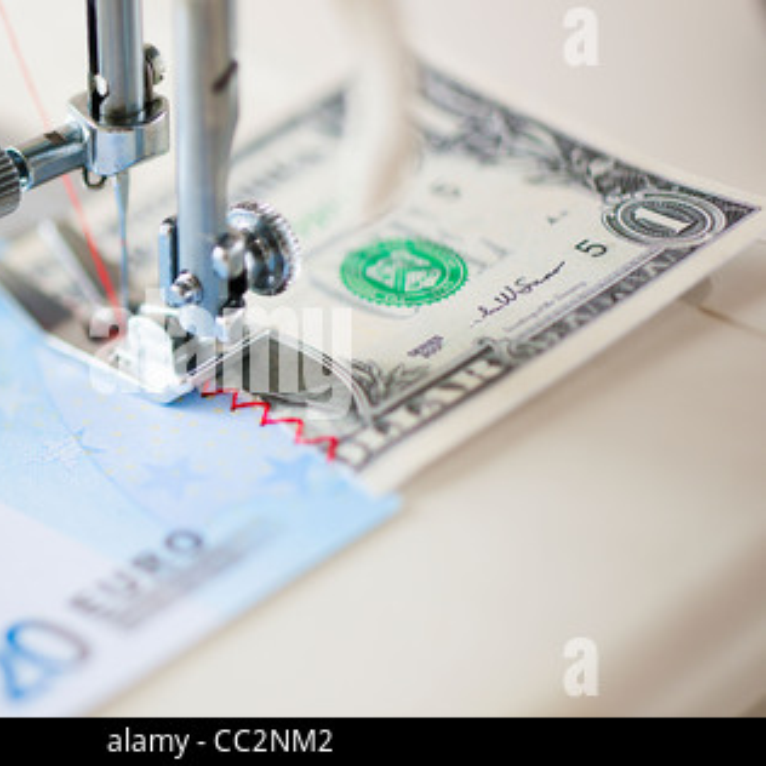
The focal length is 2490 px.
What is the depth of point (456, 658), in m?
0.305
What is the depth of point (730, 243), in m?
0.354
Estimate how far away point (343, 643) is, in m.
0.308
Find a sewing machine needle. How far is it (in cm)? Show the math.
Location: (124, 231)
Edge pixels: (122, 173), (127, 311)
Size in the image = sqrt((127 - 122)^2 + (311 - 173)^2) = 138 px
True size: about 1.9 cm
Distance = focal length * true size / size in the image = 2490 * 1.9 / 138 = 34.3 cm
